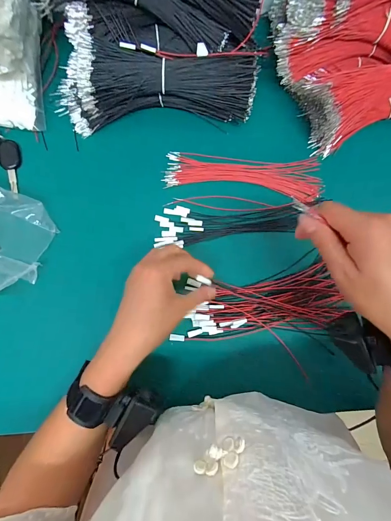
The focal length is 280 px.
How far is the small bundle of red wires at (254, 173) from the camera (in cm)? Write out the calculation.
Endpoints: (163, 175), (321, 181)
Real size ≈ 22.3 cm
Apparent size = √((321 - 163)² + (181 - 175)²) = 158 px
Depth = focal length · real size / apparent size = 280 · 22.3 / 158 = 39.5 cm
